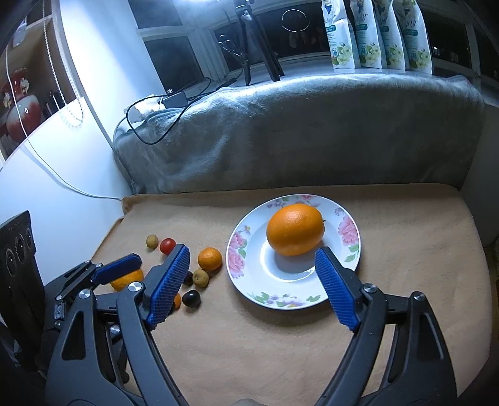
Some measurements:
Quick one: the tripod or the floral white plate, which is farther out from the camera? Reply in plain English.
Between the floral white plate and the tripod, the one lying at greater depth is the tripod.
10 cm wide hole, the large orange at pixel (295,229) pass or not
yes
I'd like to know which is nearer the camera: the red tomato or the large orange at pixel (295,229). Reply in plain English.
Of the two, the red tomato and the large orange at pixel (295,229), the one nearest the camera is the large orange.
